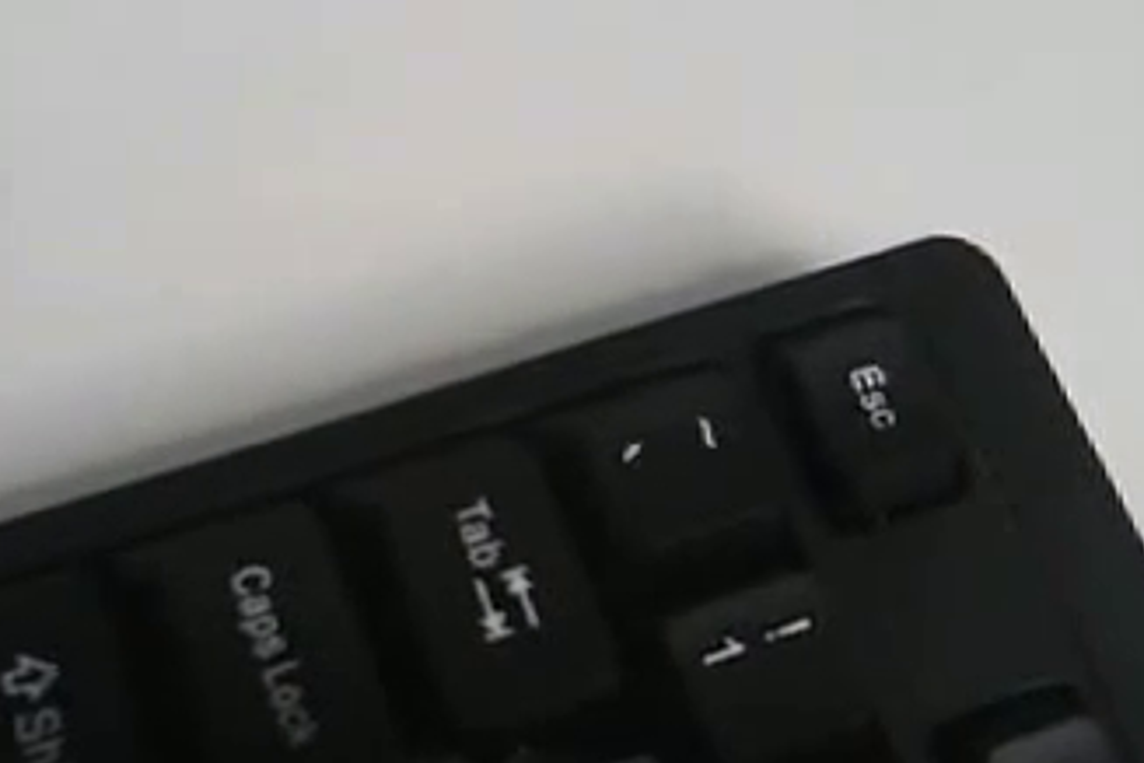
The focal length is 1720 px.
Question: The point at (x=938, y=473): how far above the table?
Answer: About 1.8 centimeters.

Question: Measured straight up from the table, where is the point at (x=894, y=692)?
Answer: About 1.9 centimeters.

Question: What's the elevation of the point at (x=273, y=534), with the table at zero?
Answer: About 1.7 centimeters.

